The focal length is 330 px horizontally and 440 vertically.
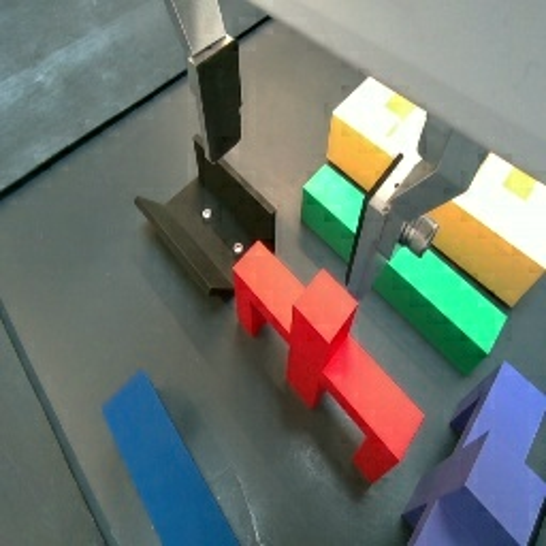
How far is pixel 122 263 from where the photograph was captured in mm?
348

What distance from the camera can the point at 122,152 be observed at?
0.421 m

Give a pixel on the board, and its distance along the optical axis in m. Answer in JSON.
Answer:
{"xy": [515, 225], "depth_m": 0.299}

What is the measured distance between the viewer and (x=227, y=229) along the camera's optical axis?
0.359 metres

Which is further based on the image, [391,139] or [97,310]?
[391,139]

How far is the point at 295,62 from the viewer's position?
0.504m

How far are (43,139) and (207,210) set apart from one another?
243 millimetres

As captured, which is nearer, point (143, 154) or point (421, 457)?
point (421, 457)

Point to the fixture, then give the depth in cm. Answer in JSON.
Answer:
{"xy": [203, 225], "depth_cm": 36.2}

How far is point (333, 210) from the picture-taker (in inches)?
12.98

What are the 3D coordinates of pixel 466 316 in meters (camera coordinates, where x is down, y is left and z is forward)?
(0.028, -0.169, 0.280)

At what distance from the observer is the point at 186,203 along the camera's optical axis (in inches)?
14.77

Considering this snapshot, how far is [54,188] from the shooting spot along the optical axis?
0.395m

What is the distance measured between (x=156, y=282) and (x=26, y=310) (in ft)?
0.417

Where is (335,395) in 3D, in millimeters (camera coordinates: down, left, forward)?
(65, -48, 232)

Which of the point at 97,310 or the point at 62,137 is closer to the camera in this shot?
the point at 97,310

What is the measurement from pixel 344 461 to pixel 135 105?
42.3cm

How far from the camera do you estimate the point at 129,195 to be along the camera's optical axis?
1.279 feet

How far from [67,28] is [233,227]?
425 mm
